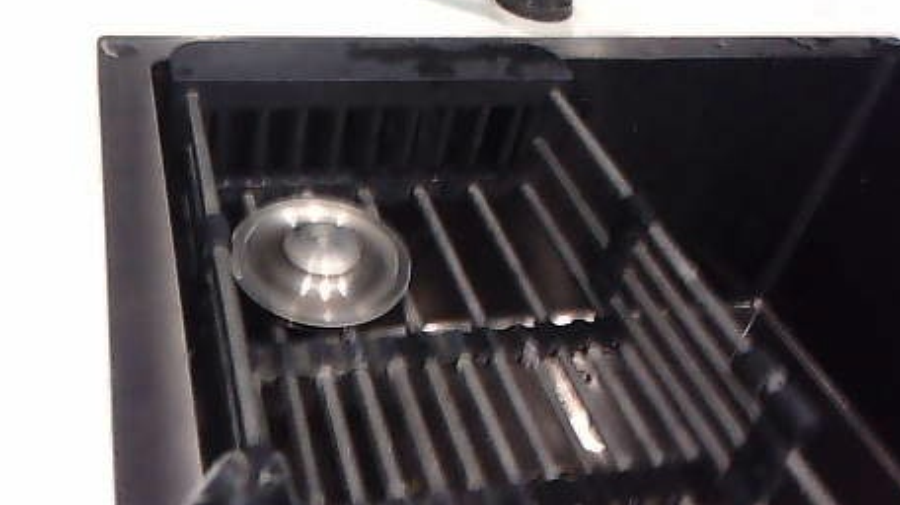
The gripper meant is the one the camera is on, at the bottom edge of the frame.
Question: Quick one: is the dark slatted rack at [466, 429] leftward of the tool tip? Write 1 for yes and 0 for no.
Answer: 0

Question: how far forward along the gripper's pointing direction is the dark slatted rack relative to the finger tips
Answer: 20.5 centimetres

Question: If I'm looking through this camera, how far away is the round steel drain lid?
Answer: 40.9 centimetres

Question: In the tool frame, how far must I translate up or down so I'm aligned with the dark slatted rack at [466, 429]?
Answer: down by 21.0 centimetres

